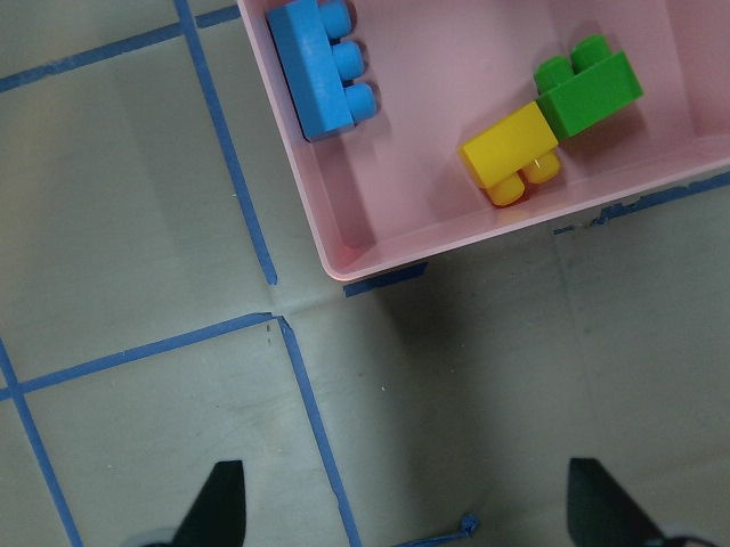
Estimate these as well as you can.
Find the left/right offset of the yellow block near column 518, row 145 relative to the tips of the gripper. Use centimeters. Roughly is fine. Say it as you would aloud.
Right by ten centimetres
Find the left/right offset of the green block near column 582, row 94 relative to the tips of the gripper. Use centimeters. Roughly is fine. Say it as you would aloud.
Right by fourteen centimetres
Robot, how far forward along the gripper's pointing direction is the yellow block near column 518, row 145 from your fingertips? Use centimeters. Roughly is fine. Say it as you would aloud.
Twenty-six centimetres
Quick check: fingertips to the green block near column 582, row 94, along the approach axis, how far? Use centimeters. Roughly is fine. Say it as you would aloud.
Twenty-five centimetres
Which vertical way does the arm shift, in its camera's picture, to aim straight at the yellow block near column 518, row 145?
Up
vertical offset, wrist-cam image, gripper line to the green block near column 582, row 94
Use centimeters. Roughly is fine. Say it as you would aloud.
Up by seventeen centimetres
